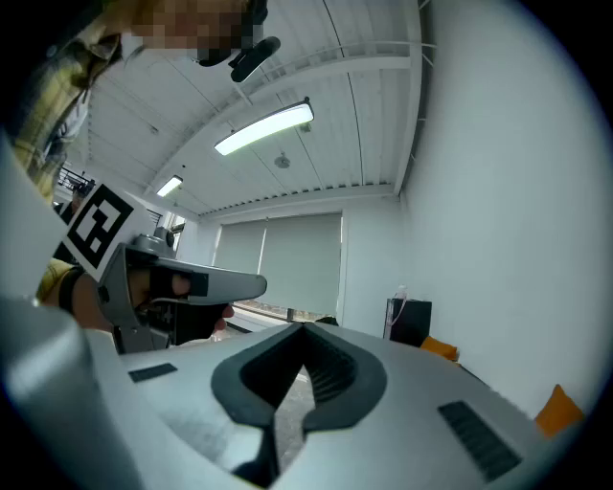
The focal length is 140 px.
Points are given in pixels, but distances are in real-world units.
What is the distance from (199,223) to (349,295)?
4.916 m

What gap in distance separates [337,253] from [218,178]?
267.5 centimetres

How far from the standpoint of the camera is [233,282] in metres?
0.110

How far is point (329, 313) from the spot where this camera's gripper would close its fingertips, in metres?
2.393

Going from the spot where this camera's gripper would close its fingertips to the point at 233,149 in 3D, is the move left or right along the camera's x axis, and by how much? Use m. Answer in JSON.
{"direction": "left", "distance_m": 0.846}

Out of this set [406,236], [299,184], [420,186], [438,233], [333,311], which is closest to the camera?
[438,233]

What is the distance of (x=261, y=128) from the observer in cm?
113.3

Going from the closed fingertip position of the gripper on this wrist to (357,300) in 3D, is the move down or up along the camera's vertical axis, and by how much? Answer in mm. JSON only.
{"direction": "down", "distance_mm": 691}

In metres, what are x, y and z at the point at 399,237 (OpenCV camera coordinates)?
(1.435, -0.186, 1.984)

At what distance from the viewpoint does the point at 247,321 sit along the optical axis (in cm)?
256.8

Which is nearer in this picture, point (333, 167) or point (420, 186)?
point (420, 186)

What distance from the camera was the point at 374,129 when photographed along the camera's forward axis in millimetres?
1313

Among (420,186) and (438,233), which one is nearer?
(438,233)

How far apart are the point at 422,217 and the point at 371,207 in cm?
97.9

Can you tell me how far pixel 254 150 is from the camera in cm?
179.0

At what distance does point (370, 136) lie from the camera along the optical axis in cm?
141.5

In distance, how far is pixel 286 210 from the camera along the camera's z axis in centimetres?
304.9

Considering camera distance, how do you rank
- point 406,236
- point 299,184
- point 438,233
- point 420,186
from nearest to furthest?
1. point 438,233
2. point 420,186
3. point 406,236
4. point 299,184

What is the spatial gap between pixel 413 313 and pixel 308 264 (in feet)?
5.897

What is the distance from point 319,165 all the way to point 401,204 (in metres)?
1.476

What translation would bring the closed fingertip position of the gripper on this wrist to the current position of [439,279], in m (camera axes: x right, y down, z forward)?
(1.227, 0.224, 0.927)

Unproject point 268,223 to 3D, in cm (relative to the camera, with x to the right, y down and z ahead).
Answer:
(-87.2, -60.9, 321.9)

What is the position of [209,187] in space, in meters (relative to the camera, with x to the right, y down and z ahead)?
(-2.108, -1.365, 2.628)

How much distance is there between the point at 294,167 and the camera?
6.980 ft

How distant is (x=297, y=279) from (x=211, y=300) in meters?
2.567

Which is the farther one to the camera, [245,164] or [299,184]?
[299,184]

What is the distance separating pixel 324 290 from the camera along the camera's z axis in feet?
7.801
